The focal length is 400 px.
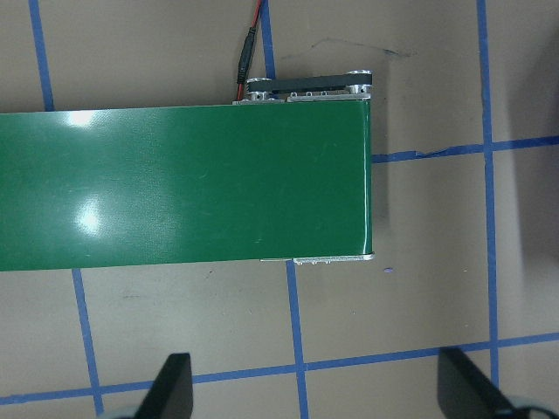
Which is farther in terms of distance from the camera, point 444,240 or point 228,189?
point 444,240

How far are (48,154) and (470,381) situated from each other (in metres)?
0.386

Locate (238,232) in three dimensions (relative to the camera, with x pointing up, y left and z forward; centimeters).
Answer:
(-2.5, 4.5, 38.8)

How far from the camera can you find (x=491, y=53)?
0.450 m

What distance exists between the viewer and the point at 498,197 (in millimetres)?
472

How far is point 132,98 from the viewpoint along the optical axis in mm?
439

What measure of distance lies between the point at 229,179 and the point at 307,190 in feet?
0.248

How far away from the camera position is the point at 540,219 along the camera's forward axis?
47.7 centimetres

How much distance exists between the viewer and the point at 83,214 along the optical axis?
0.380m

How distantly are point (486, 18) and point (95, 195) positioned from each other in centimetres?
45.2

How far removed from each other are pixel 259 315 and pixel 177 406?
0.359m

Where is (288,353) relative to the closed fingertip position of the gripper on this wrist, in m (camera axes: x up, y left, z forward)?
(-0.116, 0.006, 0.326)

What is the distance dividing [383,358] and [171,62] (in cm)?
42.2

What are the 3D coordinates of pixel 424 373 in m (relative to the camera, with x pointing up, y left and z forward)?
(-0.205, -0.172, 0.496)

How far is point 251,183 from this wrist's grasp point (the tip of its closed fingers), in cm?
24.3

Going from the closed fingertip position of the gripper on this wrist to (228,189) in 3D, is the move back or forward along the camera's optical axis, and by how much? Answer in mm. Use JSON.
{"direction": "forward", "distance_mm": 224}

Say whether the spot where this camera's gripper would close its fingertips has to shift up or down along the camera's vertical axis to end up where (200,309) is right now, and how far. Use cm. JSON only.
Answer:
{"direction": "down", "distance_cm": 6.1}

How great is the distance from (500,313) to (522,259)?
2.81 inches

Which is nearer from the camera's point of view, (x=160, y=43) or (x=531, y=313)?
(x=160, y=43)

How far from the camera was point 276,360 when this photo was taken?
48.6cm

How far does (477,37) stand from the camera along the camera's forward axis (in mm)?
447

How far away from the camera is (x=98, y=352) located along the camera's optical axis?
1.558ft

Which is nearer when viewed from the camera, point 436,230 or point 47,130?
point 47,130

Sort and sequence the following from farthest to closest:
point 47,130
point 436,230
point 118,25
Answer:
point 436,230, point 118,25, point 47,130

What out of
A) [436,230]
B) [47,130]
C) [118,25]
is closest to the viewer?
[47,130]

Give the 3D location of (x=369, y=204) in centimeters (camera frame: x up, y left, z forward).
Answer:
(0.2, -8.3, 39.4)

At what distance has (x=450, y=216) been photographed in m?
0.472
